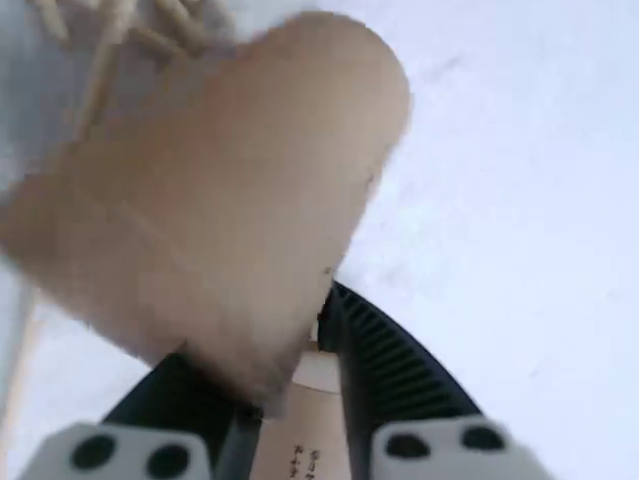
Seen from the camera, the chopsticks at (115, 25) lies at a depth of 13 centimetres.
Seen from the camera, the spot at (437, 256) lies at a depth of 23 centimetres.
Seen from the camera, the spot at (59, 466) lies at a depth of 7 centimetres.
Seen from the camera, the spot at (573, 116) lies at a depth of 26 centimetres.
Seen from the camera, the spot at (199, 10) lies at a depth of 14 centimetres.
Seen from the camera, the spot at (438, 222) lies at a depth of 23 centimetres.
